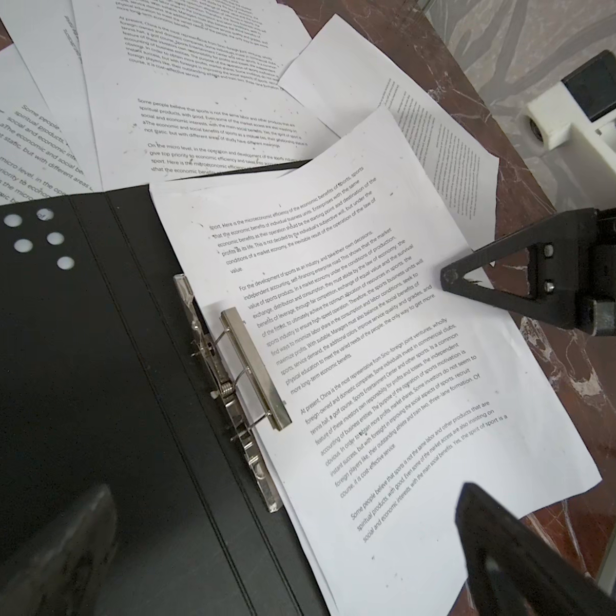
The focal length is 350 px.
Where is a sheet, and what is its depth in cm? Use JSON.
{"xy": [343, 78], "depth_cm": 39.5}
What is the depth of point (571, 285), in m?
0.211
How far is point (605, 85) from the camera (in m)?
0.196
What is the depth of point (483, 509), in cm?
8.1
